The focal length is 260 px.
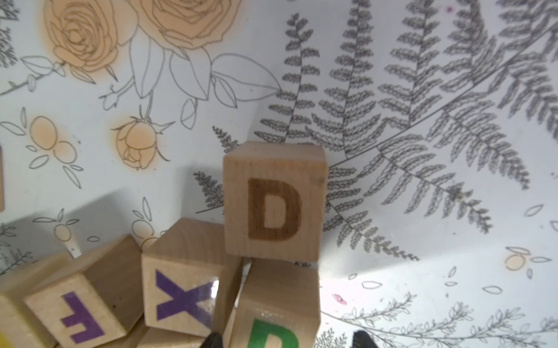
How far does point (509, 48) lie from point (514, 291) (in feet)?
0.300

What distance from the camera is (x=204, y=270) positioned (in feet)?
0.277

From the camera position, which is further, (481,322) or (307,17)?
(481,322)

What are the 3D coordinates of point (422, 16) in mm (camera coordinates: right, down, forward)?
(46, -47, 87)

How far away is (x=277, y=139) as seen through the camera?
0.101 metres

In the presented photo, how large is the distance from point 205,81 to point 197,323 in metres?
0.081

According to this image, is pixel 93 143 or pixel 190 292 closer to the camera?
pixel 190 292

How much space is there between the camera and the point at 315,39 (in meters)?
0.092

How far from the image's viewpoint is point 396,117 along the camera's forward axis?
9.5 centimetres

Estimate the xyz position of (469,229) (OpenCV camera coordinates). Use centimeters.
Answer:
(7.7, 2.1, 10.2)

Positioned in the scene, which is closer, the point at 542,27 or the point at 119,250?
the point at 542,27

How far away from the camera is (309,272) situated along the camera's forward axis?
0.110 metres

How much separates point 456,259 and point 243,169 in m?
0.097

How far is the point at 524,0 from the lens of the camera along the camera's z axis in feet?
0.274

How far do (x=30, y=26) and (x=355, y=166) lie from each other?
127 millimetres

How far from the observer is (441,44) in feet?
0.290

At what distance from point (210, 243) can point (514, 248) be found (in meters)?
0.122

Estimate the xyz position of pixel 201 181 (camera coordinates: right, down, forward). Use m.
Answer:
(-0.032, 0.003, 0.108)

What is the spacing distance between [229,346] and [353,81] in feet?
0.327

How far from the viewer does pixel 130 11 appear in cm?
9.5

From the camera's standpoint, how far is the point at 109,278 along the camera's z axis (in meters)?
0.098
